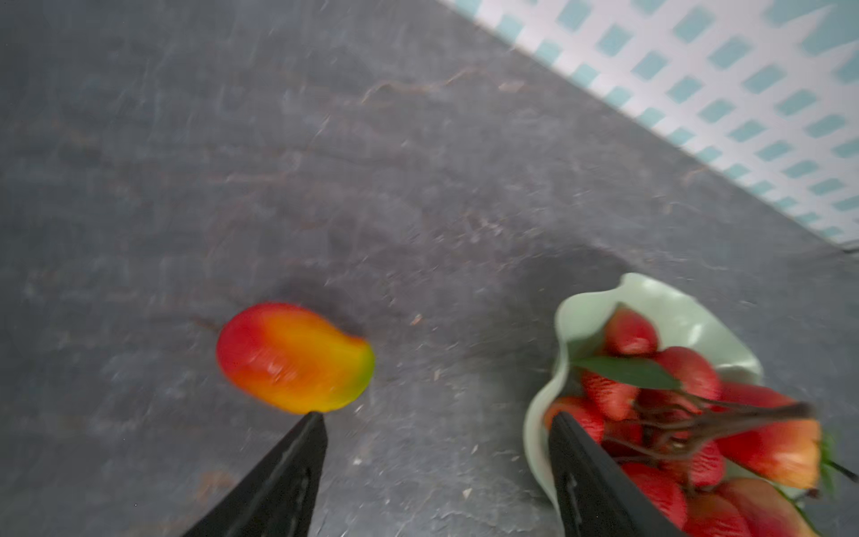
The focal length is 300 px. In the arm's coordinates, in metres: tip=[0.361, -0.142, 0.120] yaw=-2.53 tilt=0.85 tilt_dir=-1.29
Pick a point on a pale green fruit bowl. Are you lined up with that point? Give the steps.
Pale green fruit bowl: at (687, 325)
Where the gripper would land, going straight down: (369, 400)
Error right in the picture ≈ 0.246 m
Error up in the picture ≈ 0.047 m
Picture right, in the arm's axes = (cos(yaw), sin(yaw)) = (cos(-2.53), sin(-2.53)) = (-0.819, -0.574)
Picture up, in the arm's axes = (-sin(yaw), cos(yaw)) = (0.574, -0.819)
Move = error right × picture right + error up × picture up = 0.246 × (-0.819, -0.574) + 0.047 × (0.574, -0.819) = (-0.174, -0.180) m
Target = tip + move = (0.361, -0.142) + (-0.174, -0.180) = (0.187, -0.322) m
Distance to move = √((-0.174)² + (-0.180)²) = 0.250 m
Lined up (within 0.02 m)? 0.250 ≥ 0.02, so no
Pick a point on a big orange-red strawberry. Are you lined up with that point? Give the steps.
Big orange-red strawberry: at (654, 483)
Where the gripper would land, going straight down: (369, 400)
Error right in the picture ≈ 0.152 m
Error up in the picture ≈ -0.042 m
Picture right, in the arm's axes = (cos(yaw), sin(yaw)) = (cos(-2.53), sin(-2.53)) = (-0.819, -0.574)
Picture up, in the arm's axes = (-sin(yaw), cos(yaw)) = (0.574, -0.819)
Move = error right × picture right + error up × picture up = 0.152 × (-0.819, -0.574) + (-0.042) × (0.574, -0.819) = (-0.149, -0.053) m
Target = tip + move = (0.361, -0.142) + (-0.149, -0.053) = (0.212, -0.195) m
Distance to move = √((-0.149)² + (-0.053)²) = 0.158 m
Lined up (within 0.02 m)? 0.158 ≥ 0.02, so no
